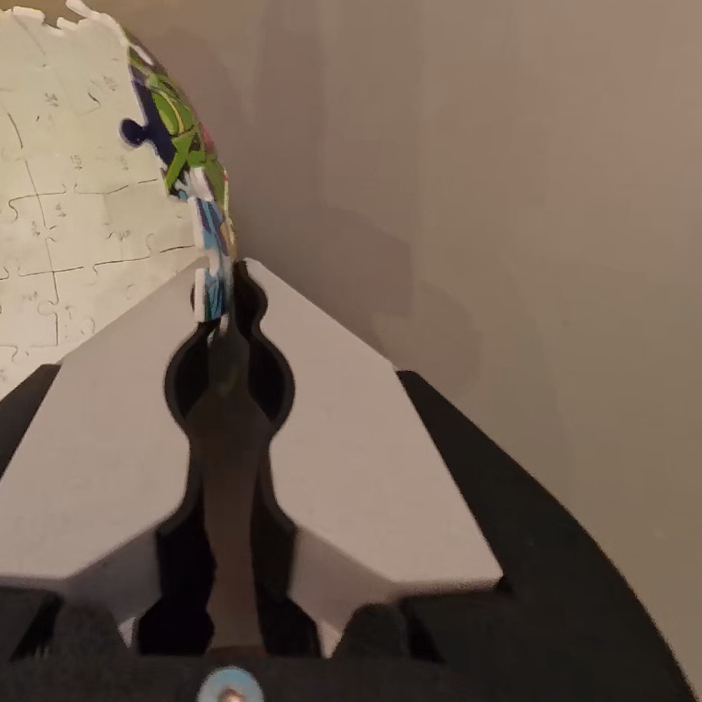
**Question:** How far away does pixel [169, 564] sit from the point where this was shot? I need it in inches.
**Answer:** 2.8

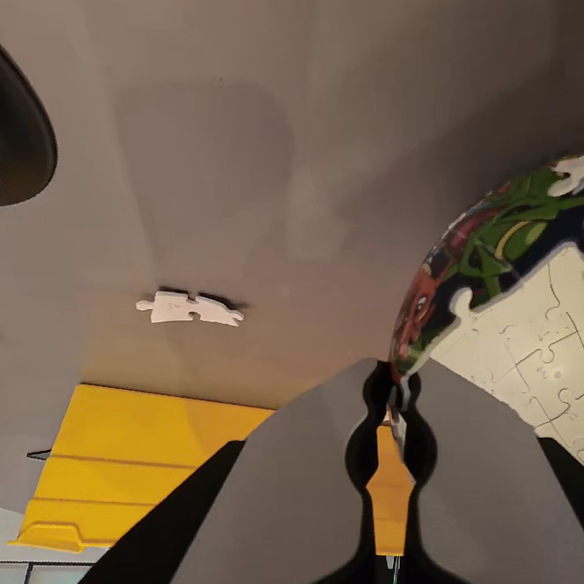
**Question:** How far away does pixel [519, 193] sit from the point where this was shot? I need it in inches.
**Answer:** 4.0

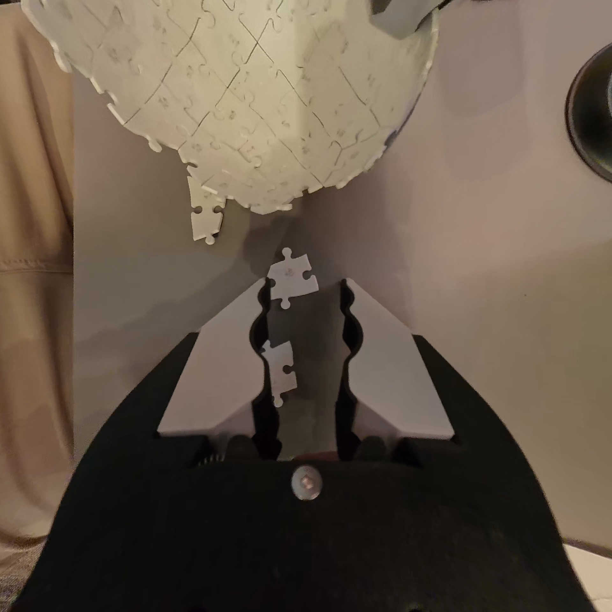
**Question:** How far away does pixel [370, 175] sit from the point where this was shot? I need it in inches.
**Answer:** 6.2

